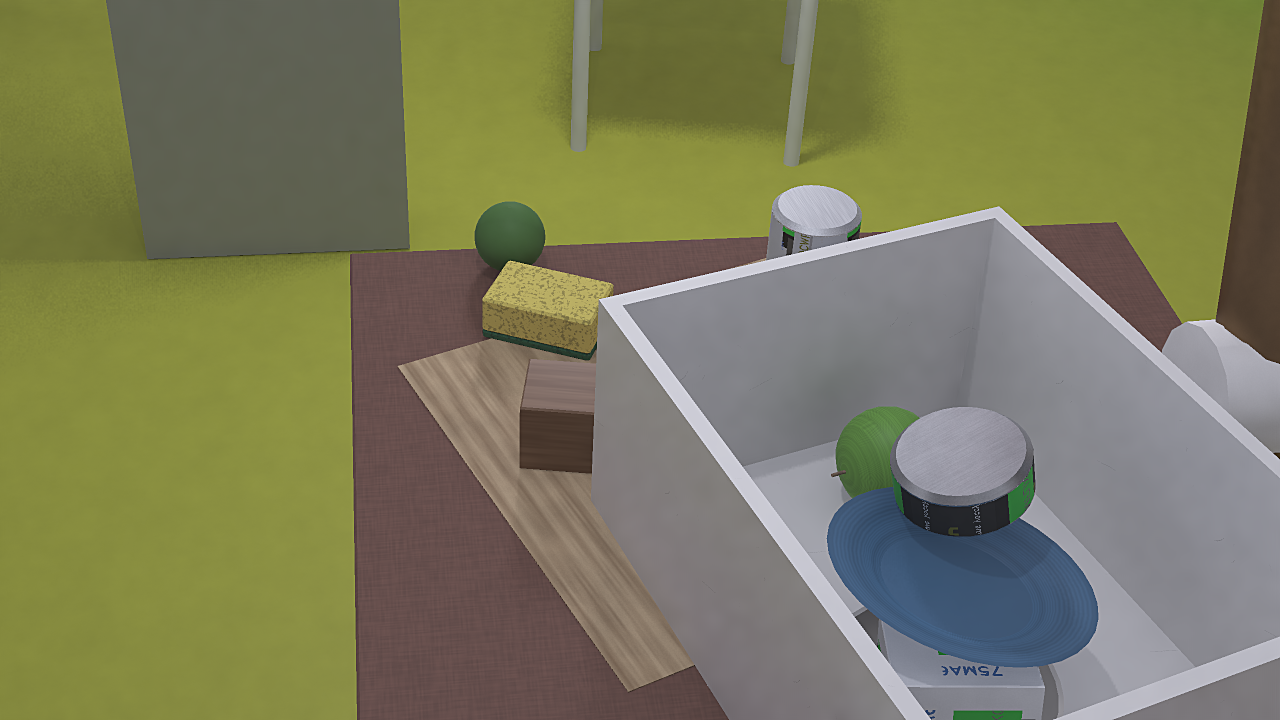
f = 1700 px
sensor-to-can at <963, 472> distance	1.00 m.
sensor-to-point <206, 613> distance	2.12 m.
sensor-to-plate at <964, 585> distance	1.00 m.
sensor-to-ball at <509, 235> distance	1.33 m.
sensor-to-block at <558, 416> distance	1.15 m.
